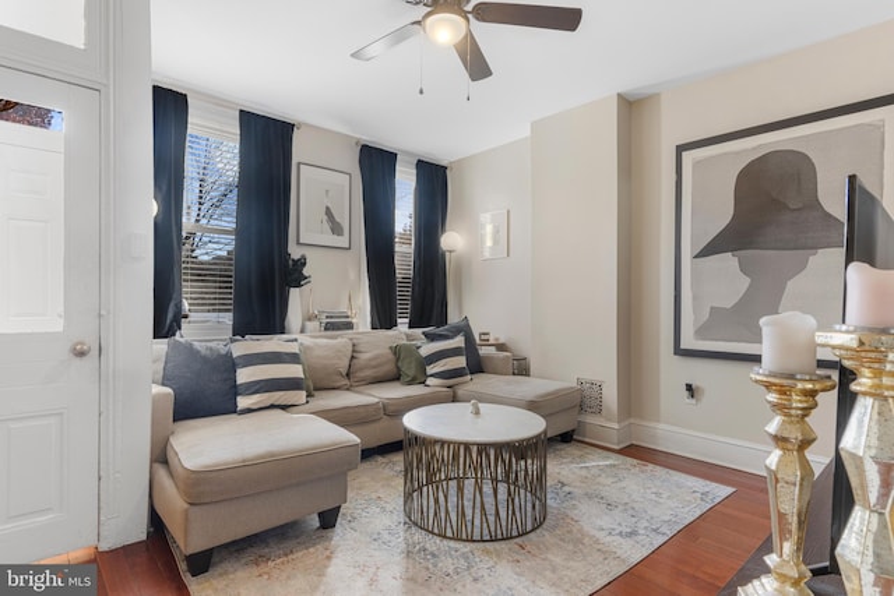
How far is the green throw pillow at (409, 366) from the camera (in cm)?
374.4
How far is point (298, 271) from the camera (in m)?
3.826
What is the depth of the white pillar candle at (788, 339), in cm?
57.3
